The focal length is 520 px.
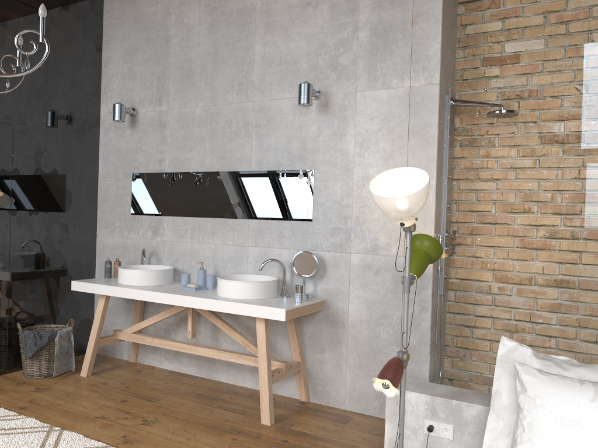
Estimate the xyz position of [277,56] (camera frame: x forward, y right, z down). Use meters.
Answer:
(3.93, -0.16, -1.27)

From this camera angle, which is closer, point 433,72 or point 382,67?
point 433,72

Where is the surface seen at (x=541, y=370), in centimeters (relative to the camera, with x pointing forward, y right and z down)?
(208, 98, 59)

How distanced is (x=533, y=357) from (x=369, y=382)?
151 cm

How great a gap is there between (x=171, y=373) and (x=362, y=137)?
98.6 inches

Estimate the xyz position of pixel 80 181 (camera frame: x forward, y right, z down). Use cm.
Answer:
(471, -199, -39)

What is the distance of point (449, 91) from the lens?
106 inches

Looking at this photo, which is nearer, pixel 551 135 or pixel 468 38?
pixel 551 135

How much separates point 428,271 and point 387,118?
1246mm

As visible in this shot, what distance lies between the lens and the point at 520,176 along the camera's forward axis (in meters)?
2.51

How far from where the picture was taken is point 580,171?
94.1 inches

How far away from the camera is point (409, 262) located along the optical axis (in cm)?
241

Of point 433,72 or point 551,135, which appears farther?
point 433,72

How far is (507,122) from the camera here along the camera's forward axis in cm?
254

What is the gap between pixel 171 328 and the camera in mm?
4420

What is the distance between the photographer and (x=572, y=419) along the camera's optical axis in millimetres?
1879

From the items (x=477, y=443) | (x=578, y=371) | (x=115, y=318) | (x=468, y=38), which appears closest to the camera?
(x=578, y=371)

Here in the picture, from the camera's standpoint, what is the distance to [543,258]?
2.46 m

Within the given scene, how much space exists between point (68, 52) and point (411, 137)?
11.0ft

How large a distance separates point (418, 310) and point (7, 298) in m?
3.29

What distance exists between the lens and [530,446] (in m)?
1.91

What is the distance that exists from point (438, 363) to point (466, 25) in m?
1.74

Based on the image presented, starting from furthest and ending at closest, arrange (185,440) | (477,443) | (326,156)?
(326,156) > (185,440) > (477,443)
